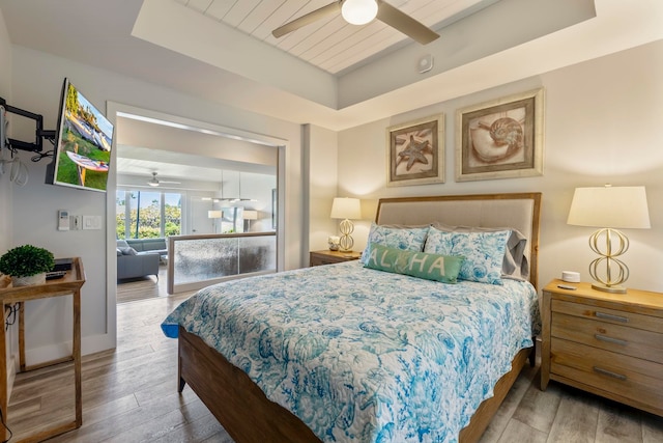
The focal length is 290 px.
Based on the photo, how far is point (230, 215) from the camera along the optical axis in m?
9.20

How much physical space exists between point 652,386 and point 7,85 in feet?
15.6

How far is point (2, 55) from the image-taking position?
200 cm

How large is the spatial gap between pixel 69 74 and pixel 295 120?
89.8 inches

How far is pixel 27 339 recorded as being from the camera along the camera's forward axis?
234 cm

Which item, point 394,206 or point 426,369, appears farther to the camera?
point 394,206

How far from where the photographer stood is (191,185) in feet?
30.9

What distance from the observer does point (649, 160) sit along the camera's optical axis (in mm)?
2105

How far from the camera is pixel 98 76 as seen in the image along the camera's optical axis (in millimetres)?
2578

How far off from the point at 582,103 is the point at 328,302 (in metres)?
2.61

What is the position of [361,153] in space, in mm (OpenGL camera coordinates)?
(414, 959, -4066)

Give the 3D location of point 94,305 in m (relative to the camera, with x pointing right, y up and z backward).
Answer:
(-2.13, -0.76, -2.61)

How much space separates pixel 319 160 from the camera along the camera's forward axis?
13.7ft

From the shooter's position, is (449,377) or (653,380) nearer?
(449,377)

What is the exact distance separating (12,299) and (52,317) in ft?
4.17

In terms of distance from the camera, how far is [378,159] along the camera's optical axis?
3.86 meters

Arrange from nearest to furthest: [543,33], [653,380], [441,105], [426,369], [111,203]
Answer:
[426,369], [653,380], [543,33], [111,203], [441,105]

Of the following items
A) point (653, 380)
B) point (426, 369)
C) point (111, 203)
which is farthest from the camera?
point (111, 203)

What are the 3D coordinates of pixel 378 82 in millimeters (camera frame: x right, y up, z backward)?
(516, 1520, -3174)

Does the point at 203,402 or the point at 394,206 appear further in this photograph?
the point at 394,206

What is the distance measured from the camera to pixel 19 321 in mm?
2250

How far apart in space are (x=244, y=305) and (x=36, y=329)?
2.14 metres

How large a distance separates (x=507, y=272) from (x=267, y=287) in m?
1.89
